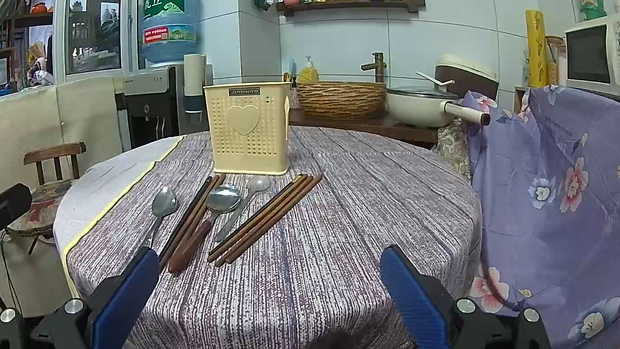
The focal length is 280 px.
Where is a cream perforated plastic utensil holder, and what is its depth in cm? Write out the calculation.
Position in the image: (246, 114)
Endpoints: (209, 128), (287, 128)
Apparent size = 287 - 209 = 78 px
Physical size ≈ 13.4 cm
Distance from the camera = focal length × physical size / apparent size = 280 × 13.4 / 78 = 48.1 cm
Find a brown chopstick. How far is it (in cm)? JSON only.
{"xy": [306, 186], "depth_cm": 40.3}
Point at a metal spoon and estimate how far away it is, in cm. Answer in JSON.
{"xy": [165, 202], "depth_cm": 34.0}
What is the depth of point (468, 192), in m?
0.346
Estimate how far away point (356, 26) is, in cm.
119.2
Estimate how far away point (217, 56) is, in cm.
115.4
